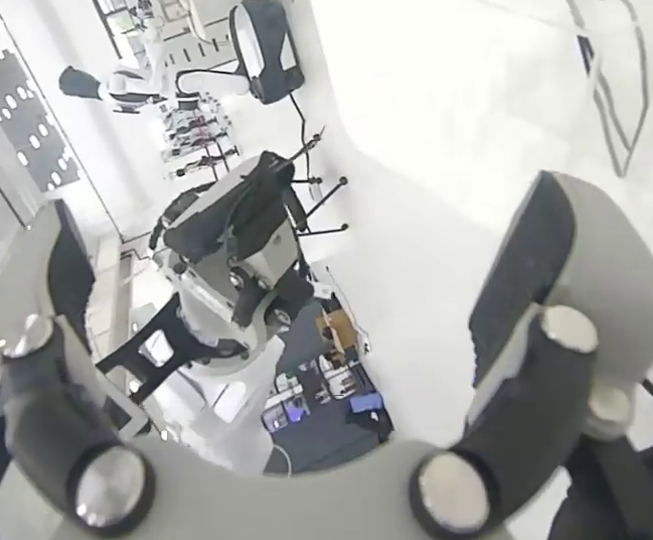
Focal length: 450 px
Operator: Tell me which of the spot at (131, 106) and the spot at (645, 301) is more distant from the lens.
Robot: The spot at (131, 106).
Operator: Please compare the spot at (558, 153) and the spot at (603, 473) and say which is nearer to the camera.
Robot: The spot at (603, 473).
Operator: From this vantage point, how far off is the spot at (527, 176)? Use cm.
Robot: Approximately 29.8 centimetres.
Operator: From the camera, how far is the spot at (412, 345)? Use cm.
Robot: Approximately 332.9 centimetres.
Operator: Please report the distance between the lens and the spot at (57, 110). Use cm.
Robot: Approximately 525.5 centimetres.
